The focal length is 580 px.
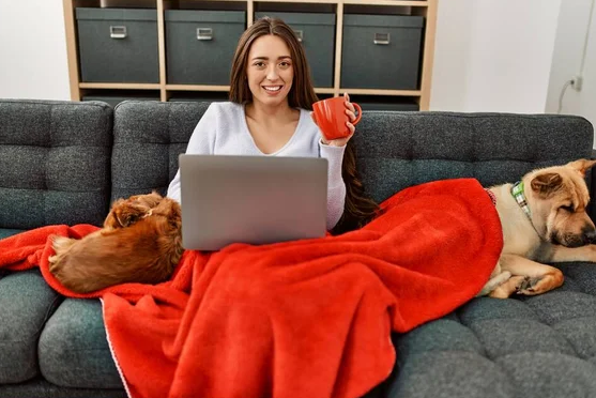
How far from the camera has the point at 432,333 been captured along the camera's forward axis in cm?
142

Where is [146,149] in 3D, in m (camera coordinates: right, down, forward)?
(-0.53, -0.17, 2.03)

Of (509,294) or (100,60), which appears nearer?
(509,294)

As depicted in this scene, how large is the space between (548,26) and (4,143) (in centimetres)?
299

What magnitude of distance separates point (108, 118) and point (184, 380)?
111cm

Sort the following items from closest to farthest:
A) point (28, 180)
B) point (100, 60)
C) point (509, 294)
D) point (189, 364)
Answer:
point (189, 364) → point (509, 294) → point (28, 180) → point (100, 60)

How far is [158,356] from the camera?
4.54ft

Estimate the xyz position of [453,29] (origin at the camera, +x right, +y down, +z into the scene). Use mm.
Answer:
(922, -1007, 3454)

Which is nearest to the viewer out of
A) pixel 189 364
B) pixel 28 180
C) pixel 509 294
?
pixel 189 364

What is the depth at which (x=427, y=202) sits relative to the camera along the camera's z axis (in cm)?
185

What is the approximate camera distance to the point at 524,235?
6.04ft

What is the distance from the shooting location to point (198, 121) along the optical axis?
6.71 feet

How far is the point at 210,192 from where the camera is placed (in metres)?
1.41

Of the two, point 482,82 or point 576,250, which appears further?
point 482,82

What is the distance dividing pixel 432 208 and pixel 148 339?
94cm

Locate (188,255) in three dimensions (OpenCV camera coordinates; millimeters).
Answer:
(-299, 154, 1584)

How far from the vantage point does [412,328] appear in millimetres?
1450

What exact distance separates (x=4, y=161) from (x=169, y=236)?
0.83m

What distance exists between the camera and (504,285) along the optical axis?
168 centimetres

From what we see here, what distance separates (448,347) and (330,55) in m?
2.01

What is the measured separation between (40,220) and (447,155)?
1465mm

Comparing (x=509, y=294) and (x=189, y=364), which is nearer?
(x=189, y=364)

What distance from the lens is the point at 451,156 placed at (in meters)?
2.06
